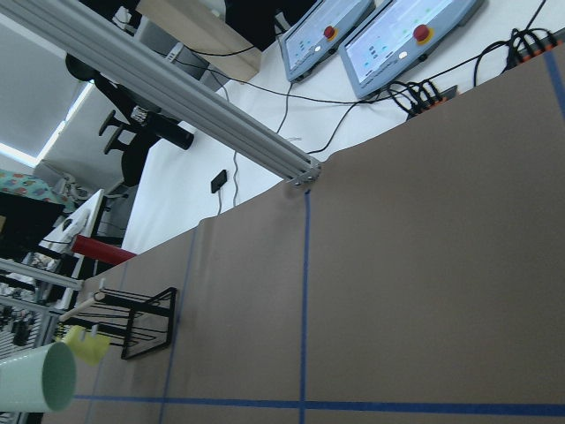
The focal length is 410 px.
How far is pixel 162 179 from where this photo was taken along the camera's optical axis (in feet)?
5.266

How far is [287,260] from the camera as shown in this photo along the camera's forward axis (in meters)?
0.743

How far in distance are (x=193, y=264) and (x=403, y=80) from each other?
0.648 metres

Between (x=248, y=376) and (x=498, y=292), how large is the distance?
448 mm

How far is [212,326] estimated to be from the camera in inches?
33.95

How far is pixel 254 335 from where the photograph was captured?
739mm

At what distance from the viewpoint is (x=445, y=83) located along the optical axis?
68.9 cm

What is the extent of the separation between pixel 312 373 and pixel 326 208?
269mm

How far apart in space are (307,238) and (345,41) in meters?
0.505

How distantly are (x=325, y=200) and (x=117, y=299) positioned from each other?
498 millimetres

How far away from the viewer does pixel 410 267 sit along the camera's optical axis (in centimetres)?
53.7

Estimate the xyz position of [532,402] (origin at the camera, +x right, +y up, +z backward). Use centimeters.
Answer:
(23.4, -18.0, -37.9)

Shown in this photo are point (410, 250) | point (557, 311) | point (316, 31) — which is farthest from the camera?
point (316, 31)

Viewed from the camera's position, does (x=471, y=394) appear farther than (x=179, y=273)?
No

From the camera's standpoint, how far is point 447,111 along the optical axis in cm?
58.2

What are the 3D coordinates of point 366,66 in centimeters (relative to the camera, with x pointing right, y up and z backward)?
(17.6, 30.2, -85.5)

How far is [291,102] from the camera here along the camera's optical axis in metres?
1.070

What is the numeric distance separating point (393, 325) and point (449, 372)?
9.2 cm

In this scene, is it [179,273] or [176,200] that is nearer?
[179,273]

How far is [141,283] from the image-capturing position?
1.207 metres

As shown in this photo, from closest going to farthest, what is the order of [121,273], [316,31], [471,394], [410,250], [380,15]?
[471,394]
[410,250]
[380,15]
[316,31]
[121,273]

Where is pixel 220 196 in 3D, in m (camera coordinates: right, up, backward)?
(-0.180, 0.040, -1.176)

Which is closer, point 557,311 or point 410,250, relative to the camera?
point 557,311
